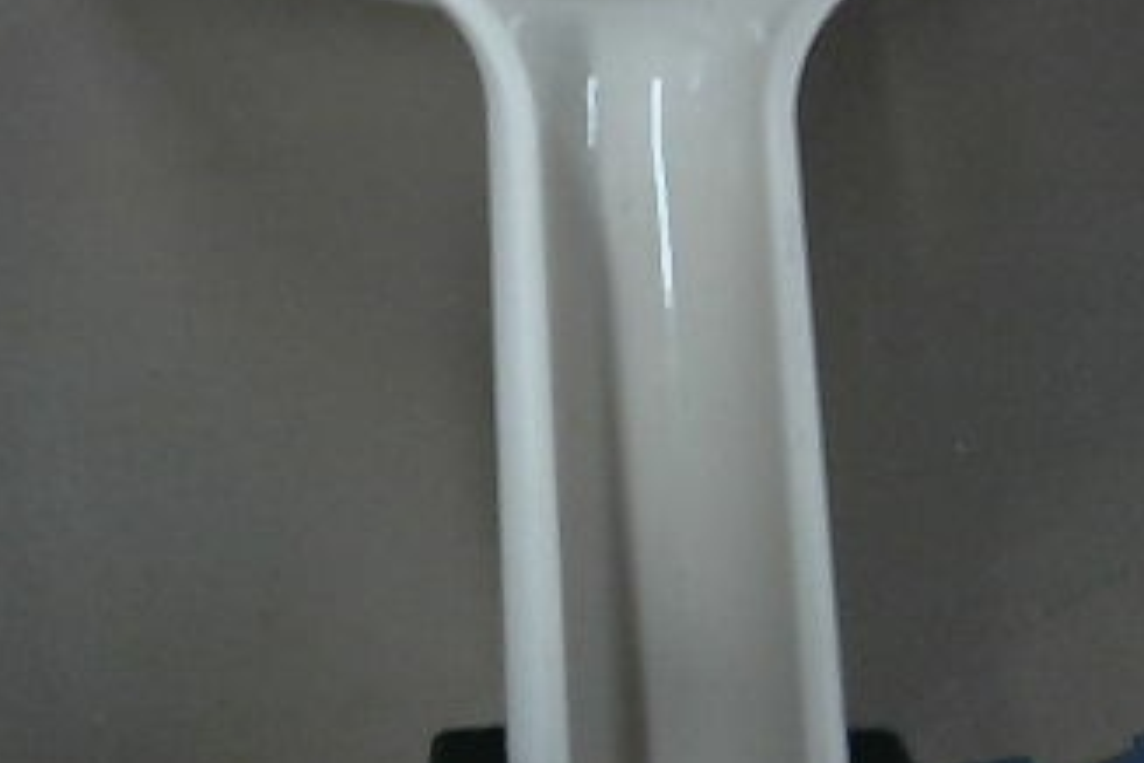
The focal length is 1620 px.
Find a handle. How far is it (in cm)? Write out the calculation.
Location: (666, 568)
Edges: (505, 556), (826, 541)
Span in pixels = √((826 - 505)² + (556 - 541)²) = 321 px
Actual span ≈ 2.9 cm
Distance from the camera = focal length × actual span / span in pixels = 1620 × 2.9 / 321 = 14.6 cm
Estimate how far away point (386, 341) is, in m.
0.235
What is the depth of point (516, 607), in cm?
14.6
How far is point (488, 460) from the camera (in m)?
0.235
